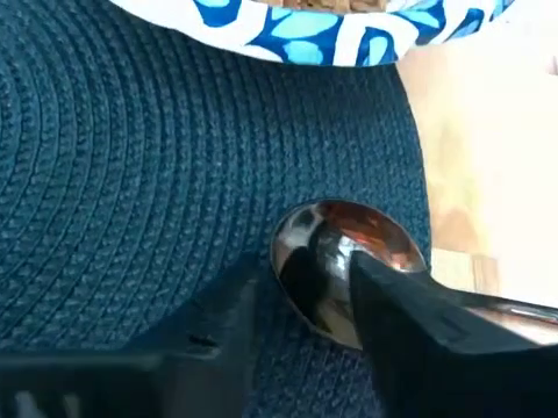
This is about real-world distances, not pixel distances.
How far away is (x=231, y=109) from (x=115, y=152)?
4.1 cm

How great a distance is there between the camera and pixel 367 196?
0.442 ft

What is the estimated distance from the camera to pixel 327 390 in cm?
11.3

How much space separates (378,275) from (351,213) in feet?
0.115

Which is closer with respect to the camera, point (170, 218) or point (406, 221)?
point (170, 218)

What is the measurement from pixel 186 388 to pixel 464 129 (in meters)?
0.153

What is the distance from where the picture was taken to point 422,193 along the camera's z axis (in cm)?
14.1

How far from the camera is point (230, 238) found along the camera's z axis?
119 mm

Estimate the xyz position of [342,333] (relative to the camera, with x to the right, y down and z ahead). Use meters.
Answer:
(0.018, 0.036, 0.110)

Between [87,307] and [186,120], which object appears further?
[186,120]

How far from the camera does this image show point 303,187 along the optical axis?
0.426ft

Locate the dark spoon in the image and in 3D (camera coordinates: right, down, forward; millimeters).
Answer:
(340, 265), at (18, 17, 113)

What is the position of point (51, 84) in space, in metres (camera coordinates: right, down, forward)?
(-0.072, -0.039, 0.118)

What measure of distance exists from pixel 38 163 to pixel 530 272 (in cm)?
17.6

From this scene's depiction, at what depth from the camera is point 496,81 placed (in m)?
0.170

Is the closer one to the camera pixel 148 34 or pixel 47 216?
pixel 47 216

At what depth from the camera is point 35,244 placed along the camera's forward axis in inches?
4.12

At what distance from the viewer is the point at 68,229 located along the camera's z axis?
10.8cm
